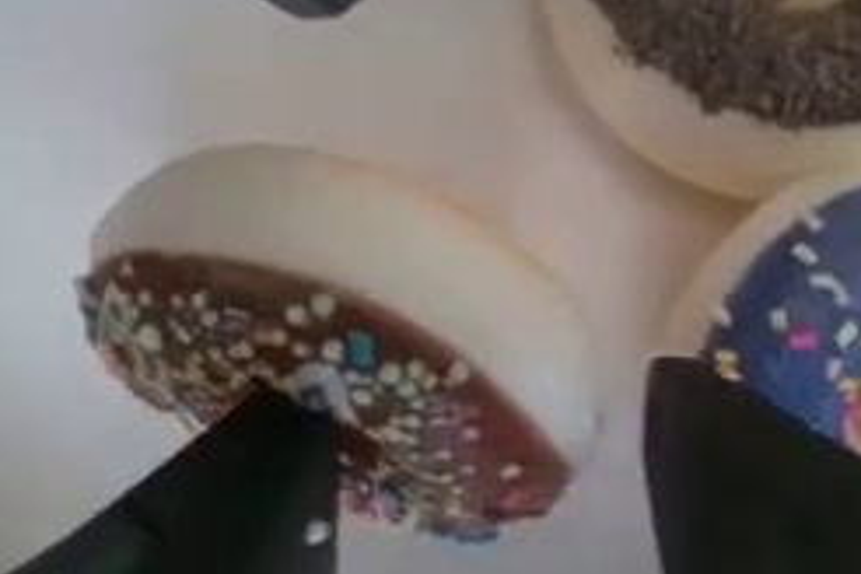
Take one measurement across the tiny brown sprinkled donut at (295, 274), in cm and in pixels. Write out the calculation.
True span ≈ 4.1 cm
Opposite edges: (114, 208), (584, 451)
Span in pixels = sqrt((584 - 114)^2 + (451 - 208)^2) = 529 px
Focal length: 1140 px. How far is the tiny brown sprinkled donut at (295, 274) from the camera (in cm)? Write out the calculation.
Distance = focal length * true span / span in pixels = 1140 * 4.1 / 529 = 8.8 cm
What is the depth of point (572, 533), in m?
0.122
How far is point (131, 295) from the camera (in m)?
0.089
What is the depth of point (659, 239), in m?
0.127
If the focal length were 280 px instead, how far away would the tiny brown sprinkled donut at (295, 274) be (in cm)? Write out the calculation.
Distance = focal length * true span / span in pixels = 280 * 4.1 / 529 = 2.2 cm
